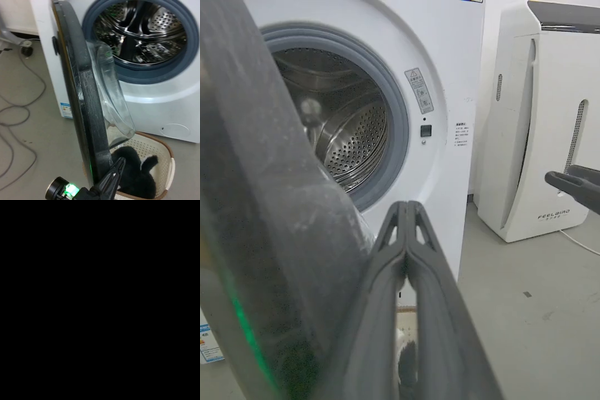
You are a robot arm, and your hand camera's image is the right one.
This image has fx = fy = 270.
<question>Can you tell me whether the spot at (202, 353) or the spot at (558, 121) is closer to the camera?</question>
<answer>The spot at (202, 353)</answer>
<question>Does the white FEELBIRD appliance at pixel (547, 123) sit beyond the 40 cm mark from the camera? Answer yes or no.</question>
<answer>Yes</answer>
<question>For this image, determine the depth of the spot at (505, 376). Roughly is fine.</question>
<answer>Approximately 56 cm</answer>
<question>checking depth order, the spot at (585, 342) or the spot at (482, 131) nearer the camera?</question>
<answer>The spot at (585, 342)</answer>
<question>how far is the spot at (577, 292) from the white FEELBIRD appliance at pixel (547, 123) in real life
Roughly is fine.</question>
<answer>Approximately 50 cm</answer>
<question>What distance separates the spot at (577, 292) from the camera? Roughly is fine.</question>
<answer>Approximately 76 cm</answer>
